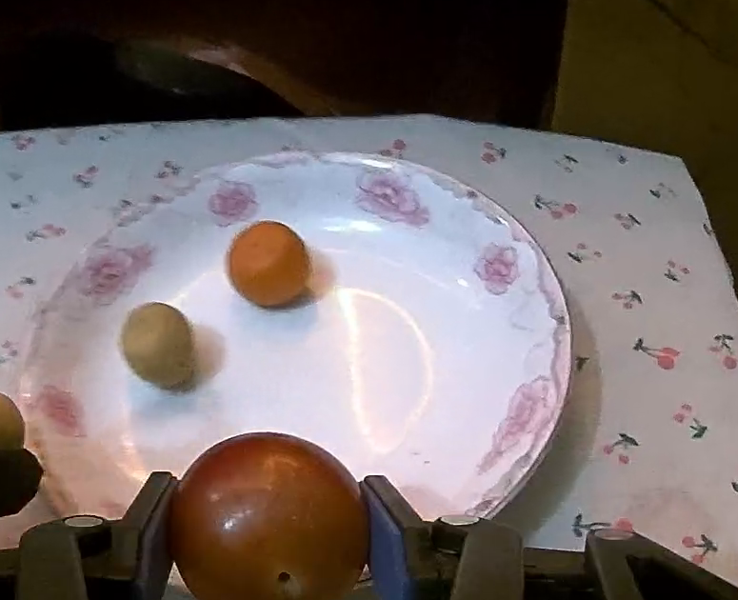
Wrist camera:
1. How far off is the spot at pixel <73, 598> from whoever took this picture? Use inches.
2.7 inches
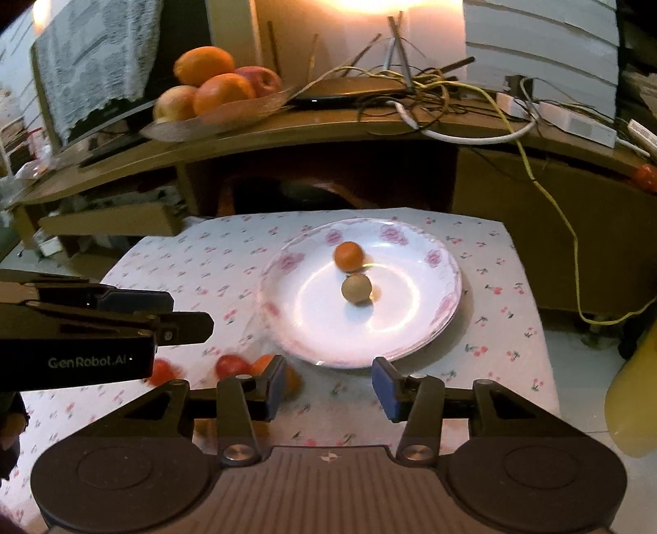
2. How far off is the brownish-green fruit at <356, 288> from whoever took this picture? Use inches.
10.4 inches
